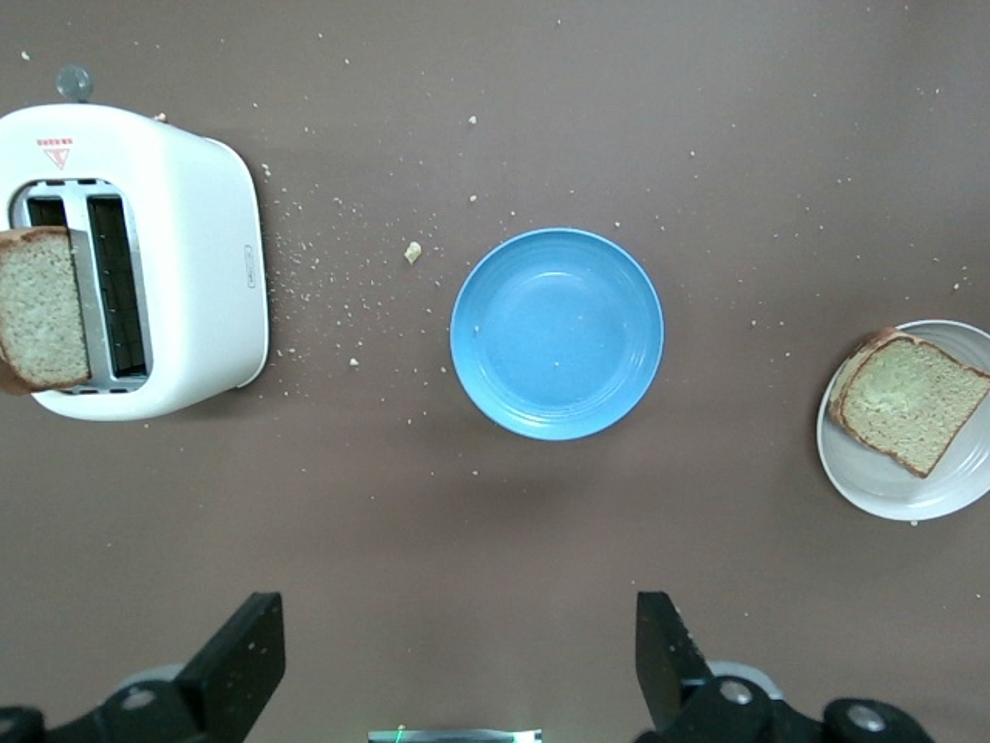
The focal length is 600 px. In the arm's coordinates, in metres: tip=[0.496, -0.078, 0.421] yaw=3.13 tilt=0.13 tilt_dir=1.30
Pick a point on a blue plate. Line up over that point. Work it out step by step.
Blue plate: at (559, 316)
Going straight down, the gripper lands at: (503, 348)
Error right in the picture ≈ 0.053 m
Error up in the picture ≈ 0.030 m
Picture right, in the arm's axes = (cos(yaw), sin(yaw)) = (cos(3.13), sin(3.13)) = (-1.000, 0.012)
Picture up, in the arm's axes = (-sin(yaw), cos(yaw)) = (-0.012, -1.000)
Move = error right × picture right + error up × picture up = 0.053 × (-1.000, 0.012) + 0.030 × (-0.012, -1.000) = (-0.053, -0.029) m
New position = tip + move = (0.496, -0.078) + (-0.053, -0.029) = (0.443, -0.107) m
Distance to move = √((-0.053)² + (-0.029)²) = 0.060 m
Lined up to begin with (within 0.02 m)? 0.060 ≥ 0.02, so no
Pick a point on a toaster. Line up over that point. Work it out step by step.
Toaster: at (157, 202)
Going straight down, the gripper lands at: (503, 348)
Error right in the picture ≈ -0.235 m
Error up in the picture ≈ 0.130 m
Picture right, in the arm's axes = (cos(yaw), sin(yaw)) = (cos(3.13), sin(3.13)) = (-1.000, 0.012)
Picture up, in the arm's axes = (-sin(yaw), cos(yaw)) = (-0.012, -1.000)
Move = error right × picture right + error up × picture up = -0.235 × (-1.000, 0.012) + 0.130 × (-0.012, -1.000) = (0.233, -0.133) m
New position = tip + move = (0.496, -0.078) + (0.233, -0.133) = (0.729, -0.211) m
Distance to move = √(0.233² + (-0.133)²) = 0.268 m
Lined up to begin with (within 0.02 m)? 0.268 ≥ 0.02, so no
